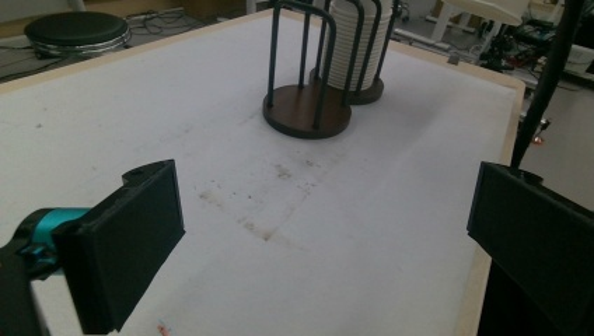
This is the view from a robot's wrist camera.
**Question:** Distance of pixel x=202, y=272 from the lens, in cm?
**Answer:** 21.1 cm

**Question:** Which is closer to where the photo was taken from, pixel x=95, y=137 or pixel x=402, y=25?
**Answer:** Pixel x=95, y=137

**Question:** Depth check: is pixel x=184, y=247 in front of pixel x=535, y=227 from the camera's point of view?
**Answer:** No

